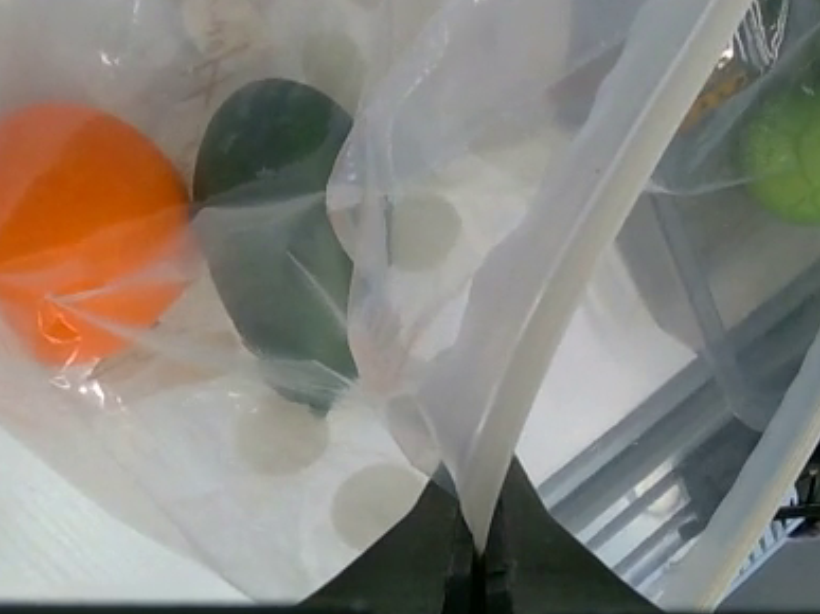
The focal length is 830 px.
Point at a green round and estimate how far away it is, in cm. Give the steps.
Pixel: (806, 142)
Opposite edges: (809, 85), (809, 223)
Apparent size = 223 - 85 = 138 px
Real size ≈ 6.6 cm
Distance from the camera = focal length × real size / apparent size = 830 × 6.6 / 138 = 39.7 cm
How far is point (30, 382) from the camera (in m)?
0.28
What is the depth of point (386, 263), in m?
0.32
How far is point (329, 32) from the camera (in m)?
0.30
